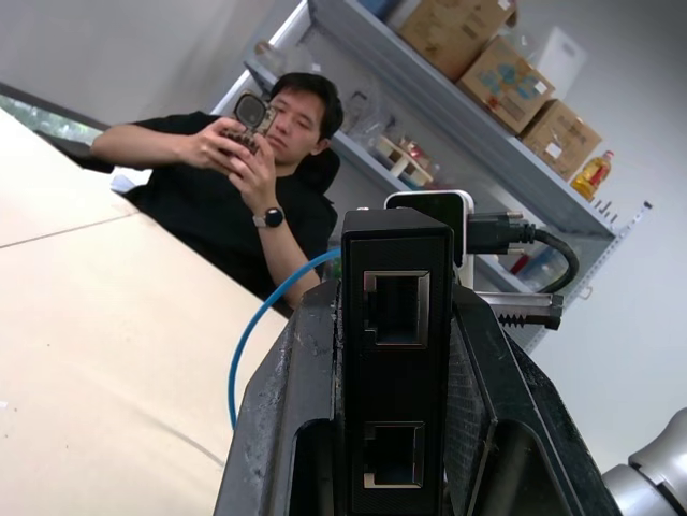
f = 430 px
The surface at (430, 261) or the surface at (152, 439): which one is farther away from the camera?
surface at (152, 439)
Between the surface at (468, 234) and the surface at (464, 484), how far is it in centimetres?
11.4
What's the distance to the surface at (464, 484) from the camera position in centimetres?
6.5
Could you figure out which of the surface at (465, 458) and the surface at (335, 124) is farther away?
surface at (335, 124)
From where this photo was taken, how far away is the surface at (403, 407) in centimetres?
7.9
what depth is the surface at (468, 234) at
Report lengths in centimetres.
16.5
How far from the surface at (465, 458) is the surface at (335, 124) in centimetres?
107.8
